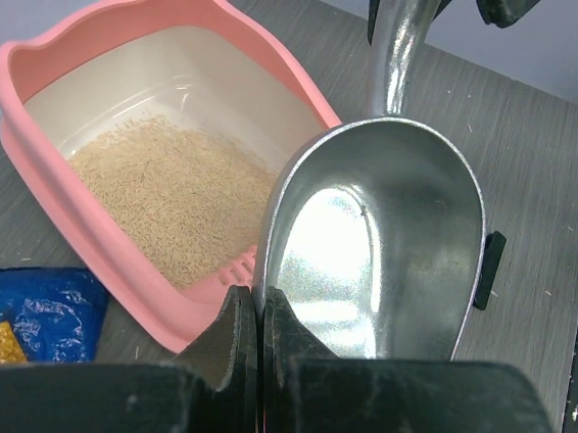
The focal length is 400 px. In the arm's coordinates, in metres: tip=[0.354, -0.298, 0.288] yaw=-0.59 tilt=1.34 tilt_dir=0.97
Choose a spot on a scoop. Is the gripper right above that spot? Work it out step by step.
Scoop: pixel (372, 245)
Spot straight below the gripper: (258, 296)
Error right in the image ≈ 0.053 m
Error up in the image ≈ 0.032 m
Image right, in the arm's axes = (cos(yaw), sin(yaw)) = (cos(-0.59), sin(-0.59)) = (0.831, -0.556)
Image up, in the arm's axes = (-sin(yaw), cos(yaw)) = (0.556, 0.831)
Move = error right × image right + error up × image up = 0.053 × (0.831, -0.556) + 0.032 × (0.556, 0.831) = (0.062, -0.003) m
New position = tip + move = (0.354, -0.298) + (0.062, -0.003) = (0.416, -0.301) m
Distance to move = √(0.062² + (-0.003)²) = 0.062 m
Lined up (within 0.02 m)? 0.062 ≥ 0.02, so no
